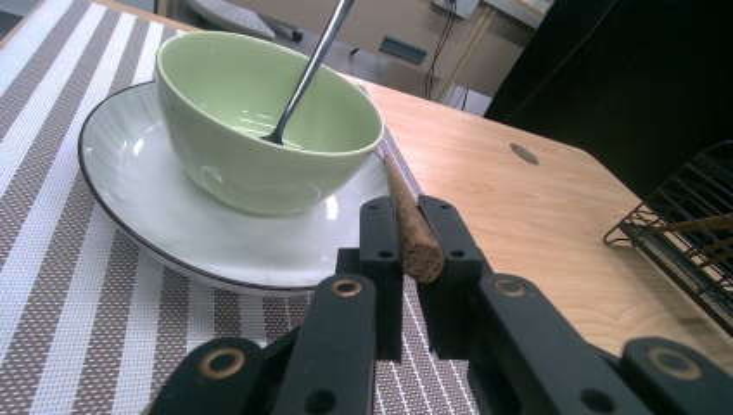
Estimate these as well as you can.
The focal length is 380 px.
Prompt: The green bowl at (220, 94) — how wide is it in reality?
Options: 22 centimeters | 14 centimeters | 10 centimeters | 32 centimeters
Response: 10 centimeters

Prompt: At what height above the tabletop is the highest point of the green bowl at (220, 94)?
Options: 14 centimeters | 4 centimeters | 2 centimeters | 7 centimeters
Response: 7 centimeters

